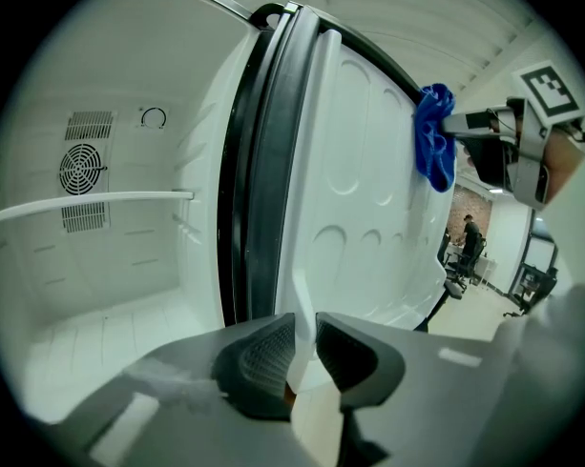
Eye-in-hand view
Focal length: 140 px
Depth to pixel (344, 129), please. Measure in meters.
0.109 meters
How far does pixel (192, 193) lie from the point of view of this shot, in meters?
0.131 meters
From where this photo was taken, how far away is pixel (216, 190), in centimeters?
11.5 centimeters
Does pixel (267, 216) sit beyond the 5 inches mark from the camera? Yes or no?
No
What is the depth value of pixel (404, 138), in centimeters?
13.7 centimeters
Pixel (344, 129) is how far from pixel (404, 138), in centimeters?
10.4 centimeters
